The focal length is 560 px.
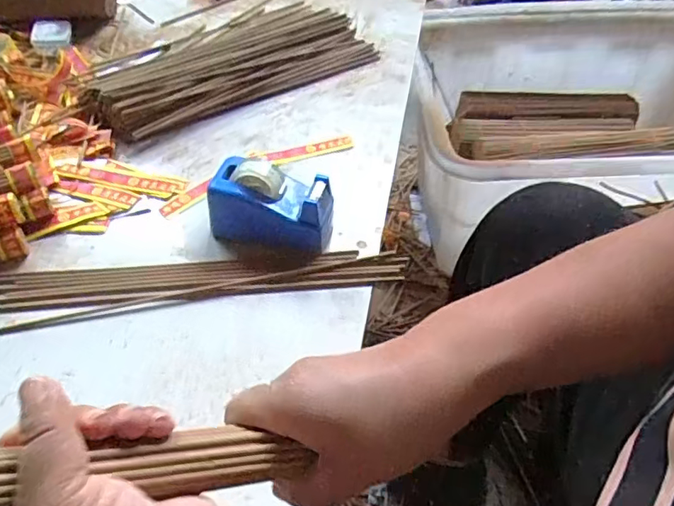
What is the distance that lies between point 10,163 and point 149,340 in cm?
21.3

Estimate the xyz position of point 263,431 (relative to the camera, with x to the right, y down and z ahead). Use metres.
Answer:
(-0.034, 0.081, 0.253)

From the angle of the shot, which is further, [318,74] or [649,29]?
[649,29]

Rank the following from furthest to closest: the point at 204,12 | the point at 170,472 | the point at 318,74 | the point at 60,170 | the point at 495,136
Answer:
1. the point at 495,136
2. the point at 204,12
3. the point at 318,74
4. the point at 60,170
5. the point at 170,472

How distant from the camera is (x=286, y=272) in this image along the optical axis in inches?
17.45

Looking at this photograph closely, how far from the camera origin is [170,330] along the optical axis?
1.353ft

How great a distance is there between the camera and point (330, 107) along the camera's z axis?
0.610 meters

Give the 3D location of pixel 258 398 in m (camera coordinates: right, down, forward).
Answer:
(-0.036, 0.067, 0.255)

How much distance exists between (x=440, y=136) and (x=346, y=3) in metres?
0.220

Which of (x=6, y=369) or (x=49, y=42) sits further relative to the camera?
(x=49, y=42)

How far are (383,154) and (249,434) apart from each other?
360 millimetres

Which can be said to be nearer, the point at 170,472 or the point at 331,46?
the point at 170,472

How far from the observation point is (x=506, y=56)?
103.1 centimetres

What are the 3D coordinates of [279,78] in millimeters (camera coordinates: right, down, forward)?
(-65, -195, 624)

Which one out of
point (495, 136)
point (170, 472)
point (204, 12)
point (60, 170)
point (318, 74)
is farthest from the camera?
point (495, 136)

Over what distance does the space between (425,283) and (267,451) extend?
777 millimetres

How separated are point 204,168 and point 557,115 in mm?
739

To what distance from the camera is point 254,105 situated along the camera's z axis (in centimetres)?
60.6

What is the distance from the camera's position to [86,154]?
1.749ft

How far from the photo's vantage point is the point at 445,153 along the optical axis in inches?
29.48

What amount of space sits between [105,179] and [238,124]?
5.91 inches

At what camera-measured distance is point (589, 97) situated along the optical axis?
3.485 ft

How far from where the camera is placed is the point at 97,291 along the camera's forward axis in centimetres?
42.9
